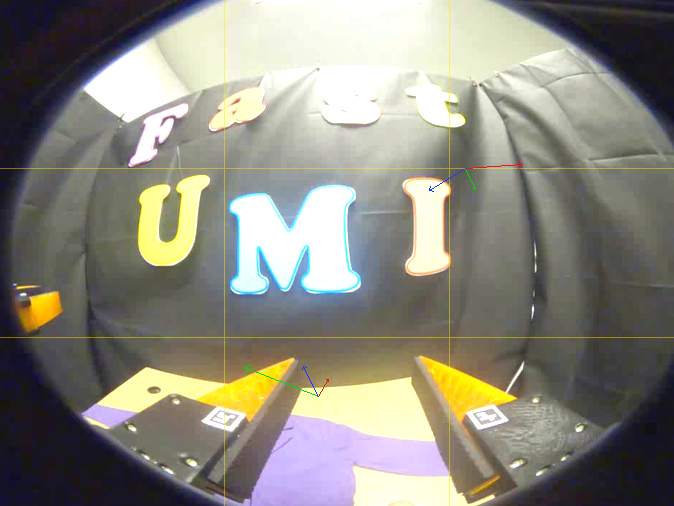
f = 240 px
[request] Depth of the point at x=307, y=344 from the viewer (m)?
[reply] 0.635
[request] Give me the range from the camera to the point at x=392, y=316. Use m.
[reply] 0.655
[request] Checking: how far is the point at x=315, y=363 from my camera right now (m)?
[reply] 0.640
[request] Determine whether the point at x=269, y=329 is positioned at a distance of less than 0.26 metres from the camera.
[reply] nope
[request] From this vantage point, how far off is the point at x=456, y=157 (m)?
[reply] 0.720
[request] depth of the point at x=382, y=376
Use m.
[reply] 0.659
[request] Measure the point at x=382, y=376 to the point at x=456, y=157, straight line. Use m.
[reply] 0.934
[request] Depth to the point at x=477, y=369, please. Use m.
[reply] 0.627
